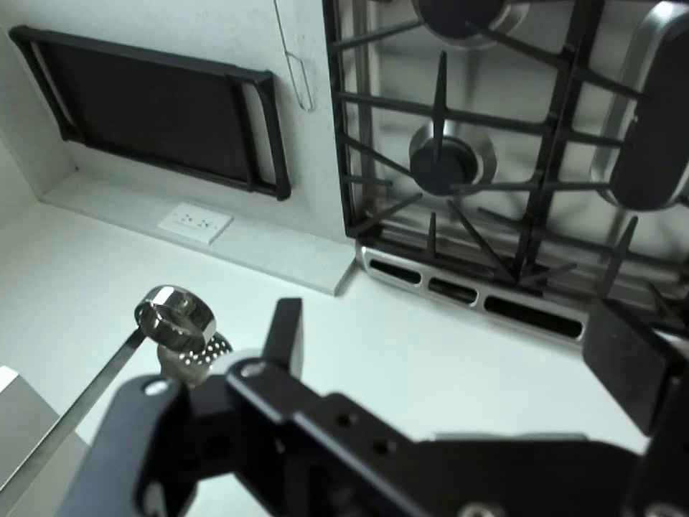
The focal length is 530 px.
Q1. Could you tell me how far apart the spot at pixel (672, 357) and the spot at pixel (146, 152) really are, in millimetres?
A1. It comes to 940mm.

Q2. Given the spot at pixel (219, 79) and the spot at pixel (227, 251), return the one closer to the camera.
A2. Closer: the spot at pixel (219, 79)

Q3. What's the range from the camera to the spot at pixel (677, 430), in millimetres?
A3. That's 90mm.

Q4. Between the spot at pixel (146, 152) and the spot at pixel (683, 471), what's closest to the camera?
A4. The spot at pixel (683, 471) is closer to the camera.

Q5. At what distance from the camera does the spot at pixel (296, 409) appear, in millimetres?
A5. Approximately 97mm.

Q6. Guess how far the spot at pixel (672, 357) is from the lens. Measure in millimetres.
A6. It's roughly 127mm from the lens.

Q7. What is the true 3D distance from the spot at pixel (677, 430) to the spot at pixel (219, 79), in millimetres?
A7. 740mm or so.

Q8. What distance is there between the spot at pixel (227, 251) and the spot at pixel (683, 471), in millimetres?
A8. I'd say 878mm.

